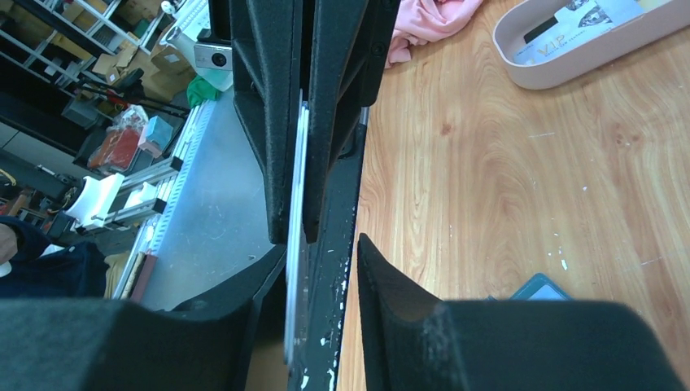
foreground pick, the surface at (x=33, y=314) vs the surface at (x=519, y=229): the surface at (x=33, y=314)
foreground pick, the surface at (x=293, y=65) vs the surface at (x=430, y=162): the surface at (x=293, y=65)
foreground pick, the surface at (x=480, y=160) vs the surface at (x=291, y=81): the surface at (x=291, y=81)
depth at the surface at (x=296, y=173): 0.093 metres
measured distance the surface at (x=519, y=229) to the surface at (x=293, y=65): 0.290 metres
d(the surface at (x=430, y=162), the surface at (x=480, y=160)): 0.057 metres
